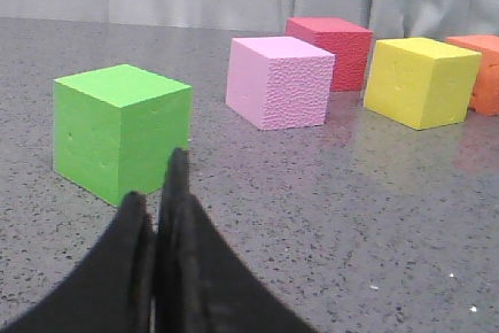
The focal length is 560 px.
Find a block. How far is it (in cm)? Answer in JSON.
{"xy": [123, 116], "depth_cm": 30.3}
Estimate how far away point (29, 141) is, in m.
0.399
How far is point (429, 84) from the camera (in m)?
0.453
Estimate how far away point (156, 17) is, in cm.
79.2
